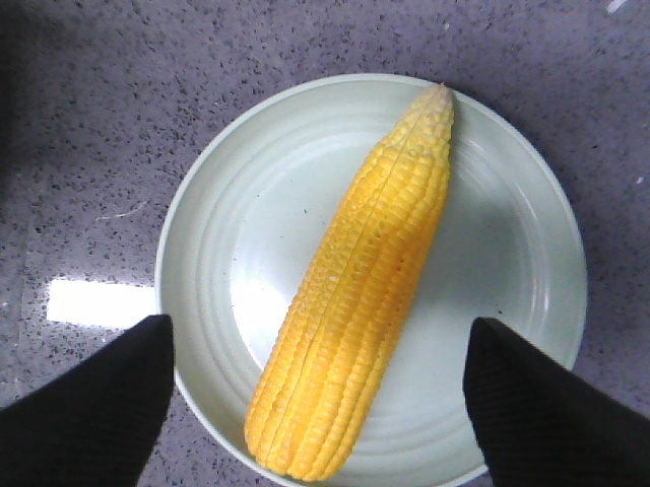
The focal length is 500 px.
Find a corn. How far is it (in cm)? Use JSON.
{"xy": [348, 309], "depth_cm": 21.3}
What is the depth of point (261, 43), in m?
0.262
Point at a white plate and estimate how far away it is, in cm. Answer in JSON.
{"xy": [254, 205], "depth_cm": 25.3}
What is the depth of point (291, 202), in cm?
25.4
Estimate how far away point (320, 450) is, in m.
0.212
